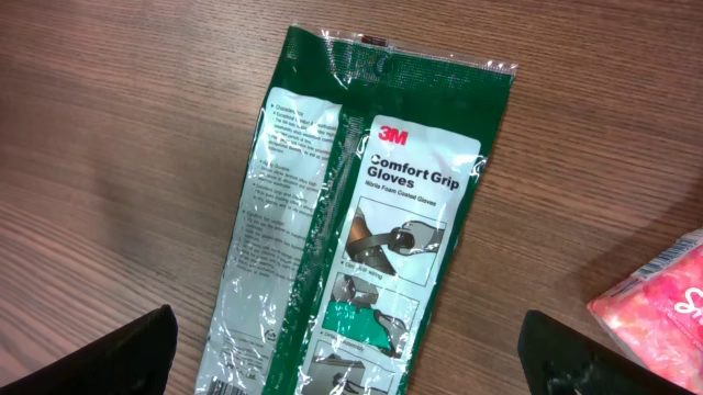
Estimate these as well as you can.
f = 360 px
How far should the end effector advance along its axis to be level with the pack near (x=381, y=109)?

13.8 centimetres

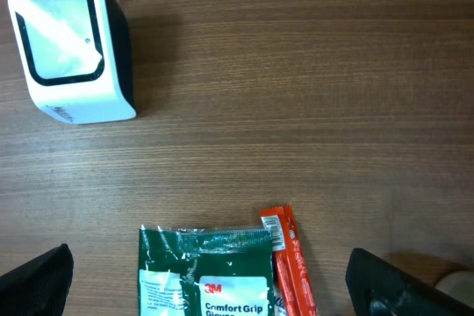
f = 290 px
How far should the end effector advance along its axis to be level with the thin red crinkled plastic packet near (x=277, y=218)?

15.0 centimetres

